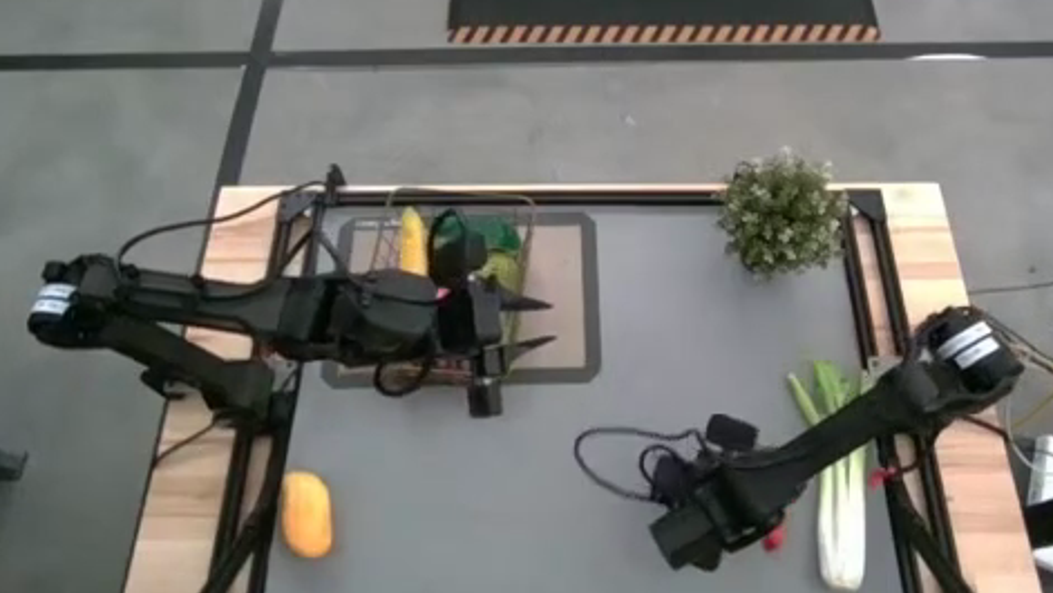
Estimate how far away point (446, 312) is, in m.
0.678
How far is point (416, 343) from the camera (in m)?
0.681
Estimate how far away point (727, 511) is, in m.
0.742
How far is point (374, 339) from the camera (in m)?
0.622
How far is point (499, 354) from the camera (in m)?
0.716
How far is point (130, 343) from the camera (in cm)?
75.7
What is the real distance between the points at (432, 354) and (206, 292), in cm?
21.4
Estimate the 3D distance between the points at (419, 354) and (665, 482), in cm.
34.8
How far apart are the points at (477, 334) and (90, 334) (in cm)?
37.7
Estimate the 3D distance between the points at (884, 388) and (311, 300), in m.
0.534
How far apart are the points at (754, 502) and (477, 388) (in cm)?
29.3
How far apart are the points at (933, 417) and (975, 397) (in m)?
0.262
